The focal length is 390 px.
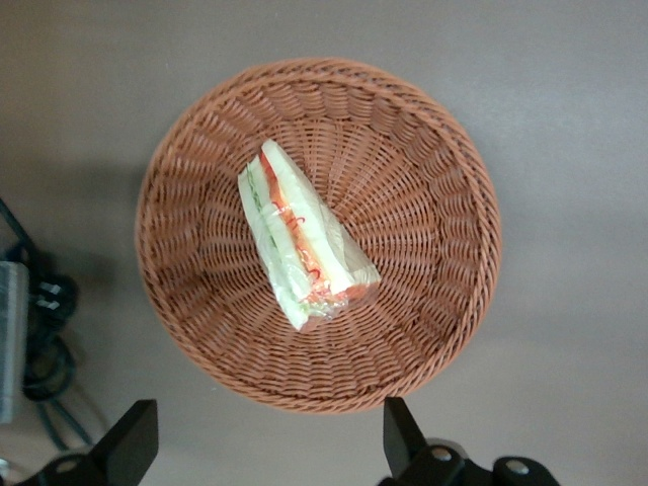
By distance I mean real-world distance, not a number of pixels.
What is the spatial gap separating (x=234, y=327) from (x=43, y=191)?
0.744 ft

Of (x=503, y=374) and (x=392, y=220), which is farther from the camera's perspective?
(x=503, y=374)

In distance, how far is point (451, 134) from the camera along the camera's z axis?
0.934 feet

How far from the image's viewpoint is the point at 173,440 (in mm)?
440

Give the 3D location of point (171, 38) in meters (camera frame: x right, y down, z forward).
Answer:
(-0.133, -0.180, 0.335)

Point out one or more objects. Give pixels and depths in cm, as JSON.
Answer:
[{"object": "basket", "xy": [446, 182], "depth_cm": 31.8}]

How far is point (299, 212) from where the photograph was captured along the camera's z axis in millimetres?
272

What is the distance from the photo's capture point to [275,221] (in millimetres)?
276

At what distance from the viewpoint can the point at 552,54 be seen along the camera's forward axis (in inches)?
12.48

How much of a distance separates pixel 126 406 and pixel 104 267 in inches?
6.36

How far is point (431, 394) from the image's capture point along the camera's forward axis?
0.402 meters

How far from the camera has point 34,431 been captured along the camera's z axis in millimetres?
450

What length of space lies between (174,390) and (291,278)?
10.27 inches

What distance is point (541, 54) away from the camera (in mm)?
318

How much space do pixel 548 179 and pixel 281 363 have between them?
29.5 centimetres

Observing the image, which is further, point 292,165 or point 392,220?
point 392,220

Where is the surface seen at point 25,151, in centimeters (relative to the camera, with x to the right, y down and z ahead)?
(-28.4, -9.1, 36.8)

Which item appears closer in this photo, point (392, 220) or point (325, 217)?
point (325, 217)
